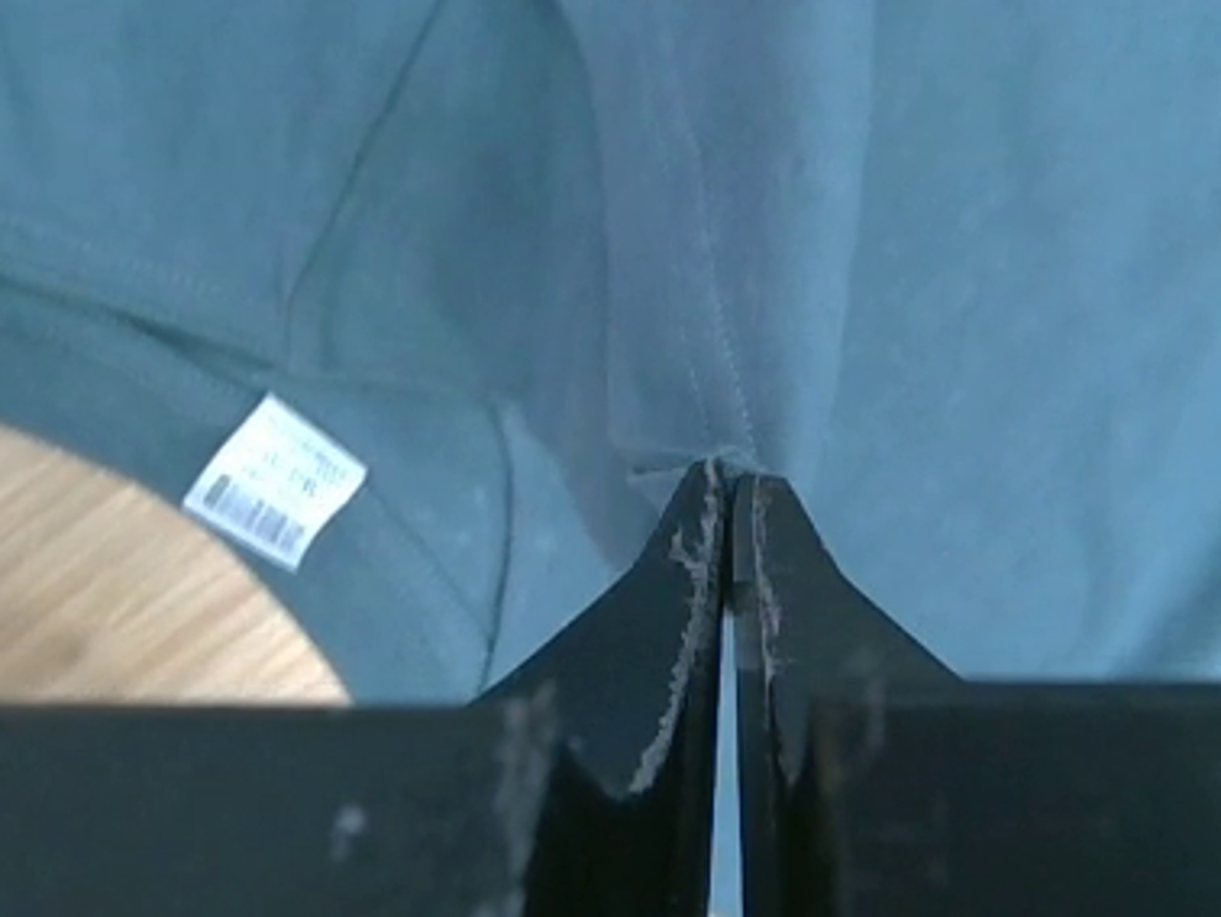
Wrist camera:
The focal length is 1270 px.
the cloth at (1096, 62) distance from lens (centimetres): 28.3
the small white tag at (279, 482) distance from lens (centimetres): 26.6
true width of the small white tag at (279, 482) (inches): 1.0
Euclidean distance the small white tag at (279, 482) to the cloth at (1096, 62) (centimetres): 20.0
